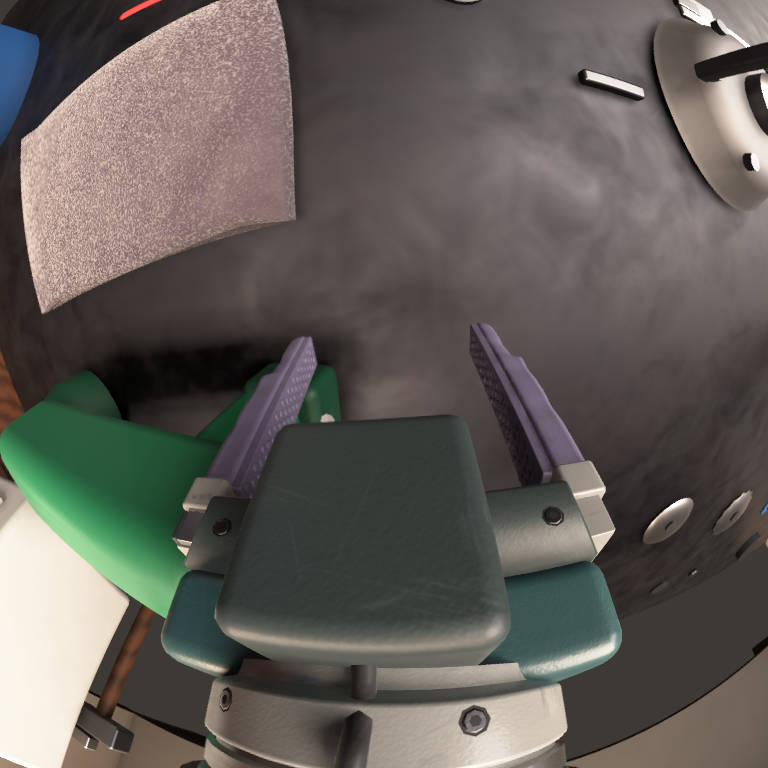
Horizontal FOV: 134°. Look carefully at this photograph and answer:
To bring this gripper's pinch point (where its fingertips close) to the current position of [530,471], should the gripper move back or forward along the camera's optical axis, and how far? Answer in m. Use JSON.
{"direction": "back", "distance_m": 0.082}

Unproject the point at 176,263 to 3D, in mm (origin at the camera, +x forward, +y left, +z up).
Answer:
(214, 166, 97)

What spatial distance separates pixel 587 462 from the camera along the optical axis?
0.243 feet

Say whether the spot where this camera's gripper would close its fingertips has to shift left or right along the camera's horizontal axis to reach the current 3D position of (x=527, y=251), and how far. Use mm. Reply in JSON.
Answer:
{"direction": "right", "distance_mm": 97}

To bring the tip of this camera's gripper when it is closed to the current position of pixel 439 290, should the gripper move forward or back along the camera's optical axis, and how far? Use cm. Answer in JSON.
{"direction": "forward", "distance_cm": 5.3}

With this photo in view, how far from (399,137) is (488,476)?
0.958 feet

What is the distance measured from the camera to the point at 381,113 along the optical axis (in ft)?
0.54

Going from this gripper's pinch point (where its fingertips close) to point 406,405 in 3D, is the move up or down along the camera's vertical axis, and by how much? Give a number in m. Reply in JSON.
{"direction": "down", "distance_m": 0.038}

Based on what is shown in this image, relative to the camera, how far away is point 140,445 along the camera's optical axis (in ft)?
0.44

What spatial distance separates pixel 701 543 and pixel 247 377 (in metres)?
0.85

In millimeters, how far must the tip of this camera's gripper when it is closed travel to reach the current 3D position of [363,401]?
103

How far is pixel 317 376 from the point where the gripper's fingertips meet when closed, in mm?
71

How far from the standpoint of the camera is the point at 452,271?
8.41 inches

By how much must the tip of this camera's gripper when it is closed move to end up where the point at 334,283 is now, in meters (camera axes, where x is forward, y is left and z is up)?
(0.054, 0.038, 0.050)

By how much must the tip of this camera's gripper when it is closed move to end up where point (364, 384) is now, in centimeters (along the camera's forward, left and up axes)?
(8.8, 1.9, -2.1)

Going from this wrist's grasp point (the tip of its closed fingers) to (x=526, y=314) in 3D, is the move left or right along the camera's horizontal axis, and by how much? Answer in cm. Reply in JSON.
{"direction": "right", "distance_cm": 10.2}

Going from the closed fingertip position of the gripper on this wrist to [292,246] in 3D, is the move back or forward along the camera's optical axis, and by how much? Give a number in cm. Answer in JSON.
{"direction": "forward", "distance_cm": 4.2}

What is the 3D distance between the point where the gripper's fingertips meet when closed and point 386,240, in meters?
0.09

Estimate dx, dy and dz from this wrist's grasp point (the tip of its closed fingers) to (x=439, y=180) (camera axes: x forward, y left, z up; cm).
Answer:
(1.8, -3.3, 11.4)

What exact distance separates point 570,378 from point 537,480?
20.3 centimetres
